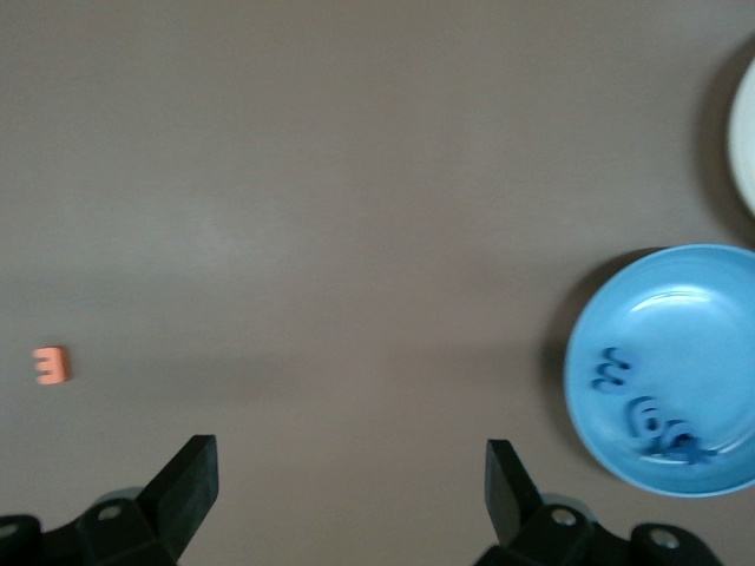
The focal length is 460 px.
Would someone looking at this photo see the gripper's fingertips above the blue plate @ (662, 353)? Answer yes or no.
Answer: No.
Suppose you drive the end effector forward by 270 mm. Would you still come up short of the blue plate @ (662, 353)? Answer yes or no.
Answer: no
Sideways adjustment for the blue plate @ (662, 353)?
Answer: 240 mm right or so.
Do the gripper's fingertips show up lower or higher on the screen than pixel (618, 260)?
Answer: The gripper's fingertips are lower in the picture.
